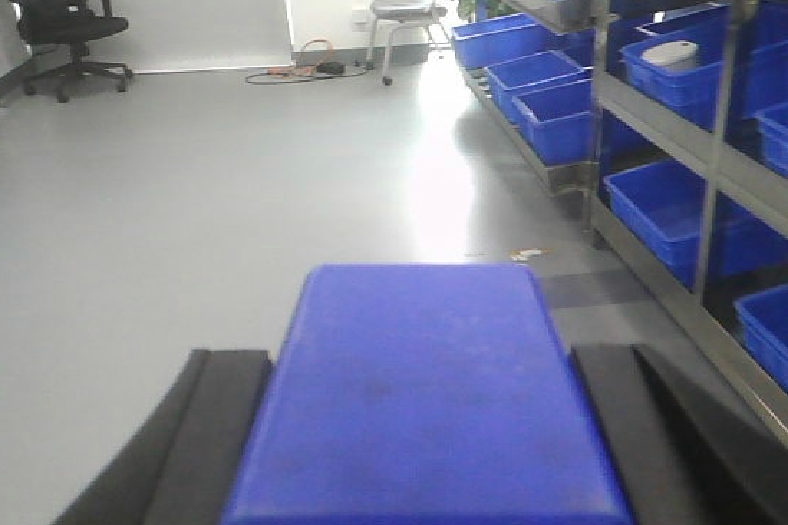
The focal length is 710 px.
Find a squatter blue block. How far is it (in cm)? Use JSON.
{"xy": [425, 436], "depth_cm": 8.5}
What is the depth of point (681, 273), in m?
1.71
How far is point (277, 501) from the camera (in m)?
0.07
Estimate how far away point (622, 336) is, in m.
1.77
